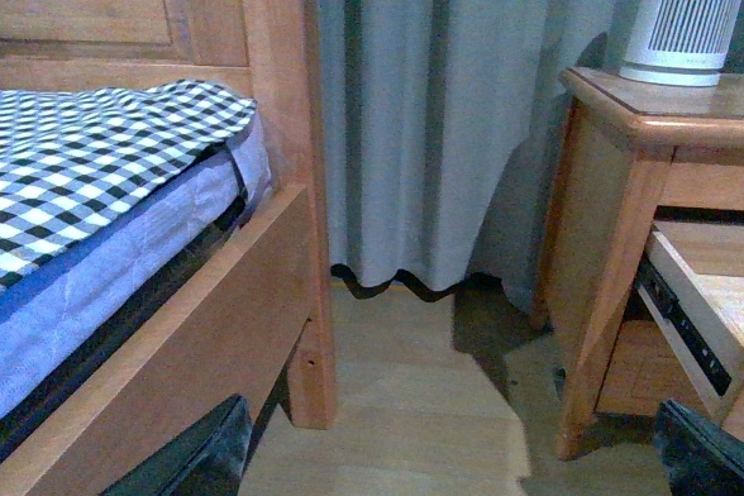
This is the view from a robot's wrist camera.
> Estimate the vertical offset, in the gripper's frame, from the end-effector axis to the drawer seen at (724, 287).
Down: 137mm.
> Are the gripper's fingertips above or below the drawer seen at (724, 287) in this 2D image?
Below.
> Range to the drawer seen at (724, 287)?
449mm.
